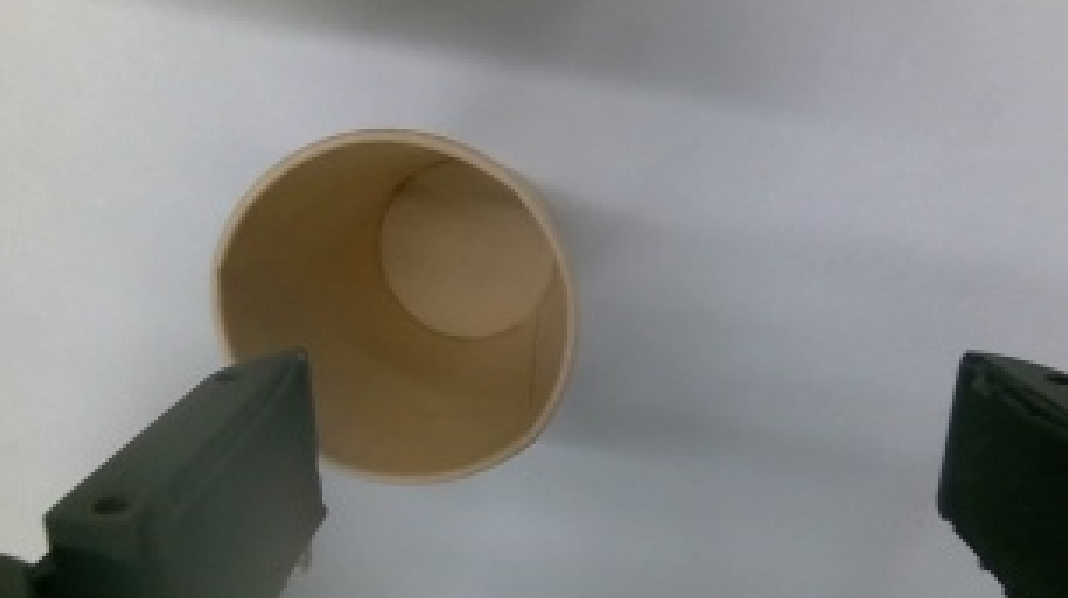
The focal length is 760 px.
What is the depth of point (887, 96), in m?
0.207
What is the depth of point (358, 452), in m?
0.161
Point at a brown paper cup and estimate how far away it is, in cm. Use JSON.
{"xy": [393, 267], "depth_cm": 22.6}
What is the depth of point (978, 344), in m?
0.222
